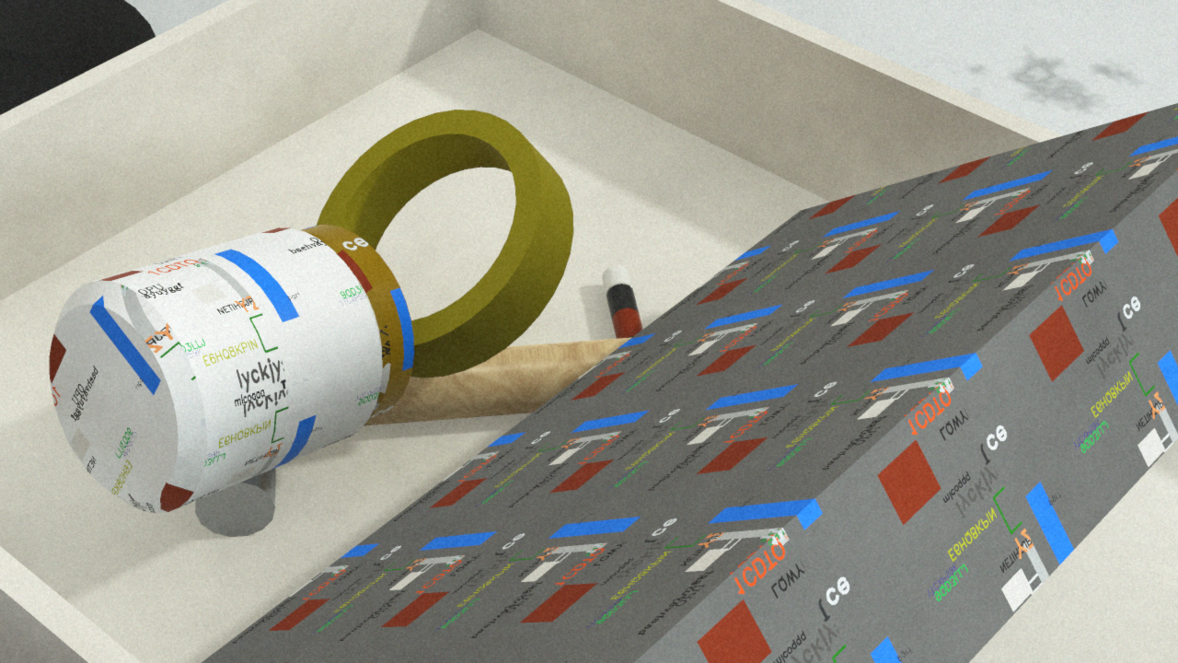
### Compute the real length of the jar.
4.6 in

### For a two-finger grasp, how wide is the jar?
2.9 in

### What depth would a depth sensor at the camera report for the roll of tape?
25.3 in

